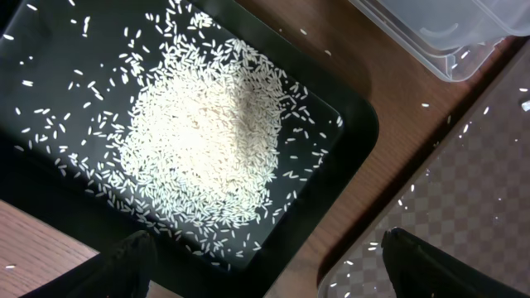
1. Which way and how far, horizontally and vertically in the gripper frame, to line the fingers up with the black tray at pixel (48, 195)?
left: 15.9 cm / down: 4.3 cm
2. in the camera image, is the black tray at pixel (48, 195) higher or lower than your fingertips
higher
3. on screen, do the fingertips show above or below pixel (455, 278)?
above
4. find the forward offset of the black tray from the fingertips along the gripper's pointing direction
~8.8 cm
